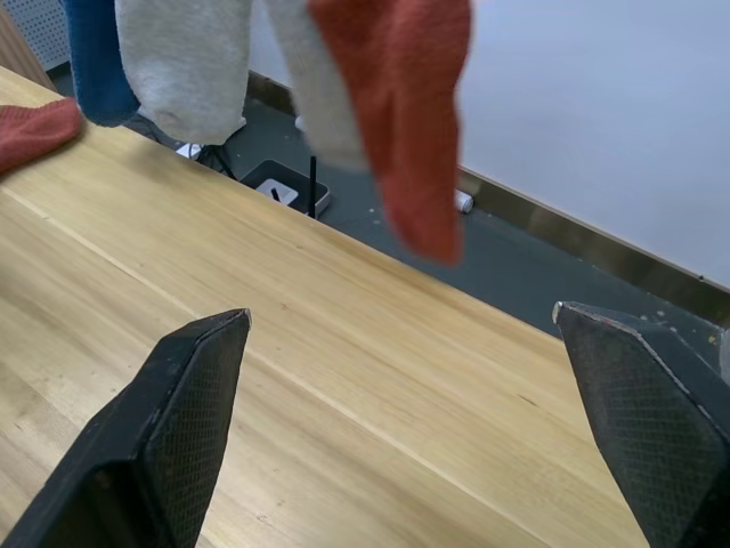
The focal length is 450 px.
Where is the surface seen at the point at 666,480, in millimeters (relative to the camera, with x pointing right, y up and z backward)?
(45, -31, -66)

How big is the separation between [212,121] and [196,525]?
30.6cm

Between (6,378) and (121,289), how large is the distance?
78mm

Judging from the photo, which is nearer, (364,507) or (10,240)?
(364,507)

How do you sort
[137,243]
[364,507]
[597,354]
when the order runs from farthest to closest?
[137,243] > [364,507] > [597,354]

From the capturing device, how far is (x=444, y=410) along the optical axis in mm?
240

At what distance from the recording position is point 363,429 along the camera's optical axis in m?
0.24

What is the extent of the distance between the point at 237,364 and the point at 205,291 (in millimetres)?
206

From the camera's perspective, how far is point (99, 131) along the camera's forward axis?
1.236 ft

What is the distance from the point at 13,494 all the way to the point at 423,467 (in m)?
0.21

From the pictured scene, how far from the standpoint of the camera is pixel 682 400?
0.207 ft

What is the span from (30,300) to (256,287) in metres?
0.15

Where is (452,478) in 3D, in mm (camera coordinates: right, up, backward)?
(43, -102, -221)

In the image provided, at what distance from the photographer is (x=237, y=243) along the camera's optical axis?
0.31 meters

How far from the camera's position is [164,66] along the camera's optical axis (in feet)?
0.95

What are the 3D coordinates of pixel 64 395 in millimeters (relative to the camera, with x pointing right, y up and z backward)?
(-171, -69, -250)

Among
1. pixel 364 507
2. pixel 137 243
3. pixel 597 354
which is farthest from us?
pixel 137 243

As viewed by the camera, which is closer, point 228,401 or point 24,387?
point 228,401

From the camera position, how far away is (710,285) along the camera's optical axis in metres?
1.03

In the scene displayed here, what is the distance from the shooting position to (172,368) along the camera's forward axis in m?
0.07

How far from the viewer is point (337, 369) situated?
0.840 feet

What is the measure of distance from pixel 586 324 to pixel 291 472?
0.596ft

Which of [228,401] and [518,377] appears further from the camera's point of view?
[518,377]
